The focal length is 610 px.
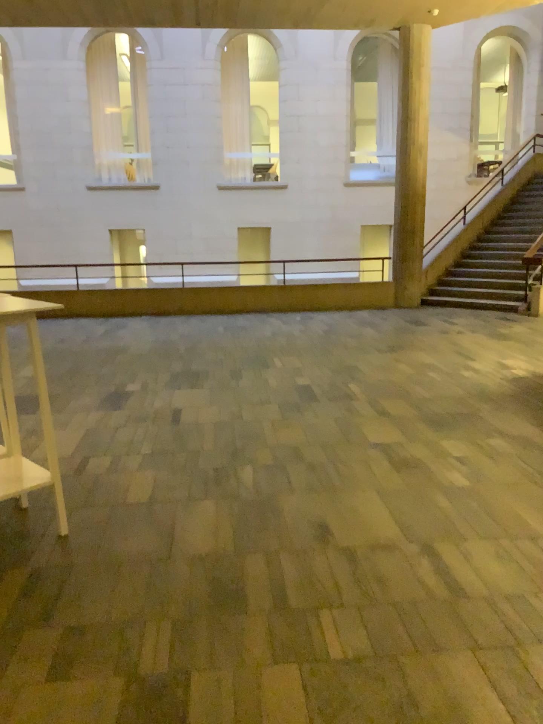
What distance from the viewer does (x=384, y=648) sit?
2225 mm

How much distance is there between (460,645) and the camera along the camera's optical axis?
87.8 inches

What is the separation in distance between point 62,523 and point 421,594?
1.75 m

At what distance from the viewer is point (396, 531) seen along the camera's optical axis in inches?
120

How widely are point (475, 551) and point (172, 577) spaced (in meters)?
1.42

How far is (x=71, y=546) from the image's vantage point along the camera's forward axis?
295cm

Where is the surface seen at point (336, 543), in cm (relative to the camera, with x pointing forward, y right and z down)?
(296, 32, 92)

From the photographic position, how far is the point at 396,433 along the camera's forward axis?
4430 millimetres

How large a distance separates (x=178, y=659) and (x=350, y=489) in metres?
1.61

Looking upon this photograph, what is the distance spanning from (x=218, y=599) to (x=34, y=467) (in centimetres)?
129

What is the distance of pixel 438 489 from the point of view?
3.52 metres

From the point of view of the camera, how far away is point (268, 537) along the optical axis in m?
3.02

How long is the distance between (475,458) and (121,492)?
226 cm

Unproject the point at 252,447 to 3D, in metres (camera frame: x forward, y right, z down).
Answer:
(4.22, -0.13, 0.65)

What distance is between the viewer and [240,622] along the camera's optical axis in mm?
2379

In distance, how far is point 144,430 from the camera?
4.55 metres

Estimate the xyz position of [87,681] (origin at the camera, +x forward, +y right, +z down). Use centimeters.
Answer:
(208, -63, 112)
